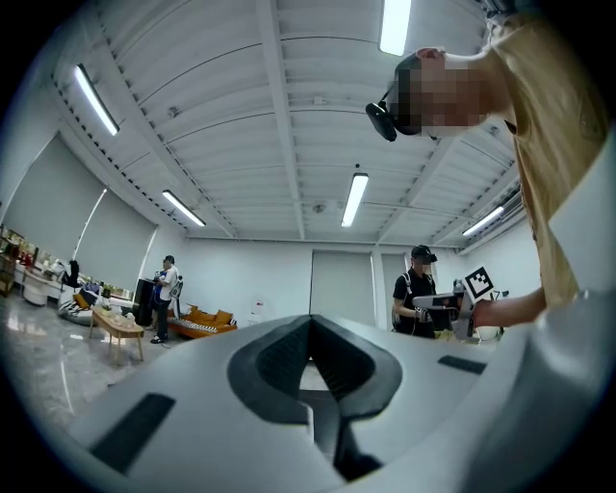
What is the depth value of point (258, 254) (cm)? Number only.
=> 352.5
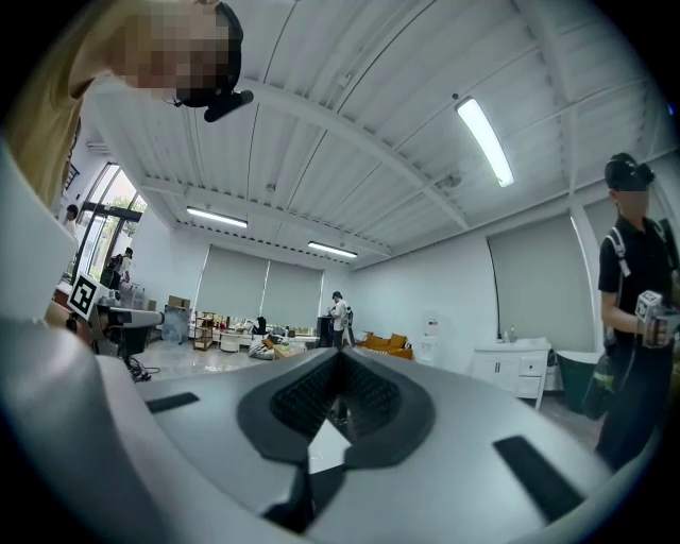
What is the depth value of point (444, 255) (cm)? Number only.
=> 279.1
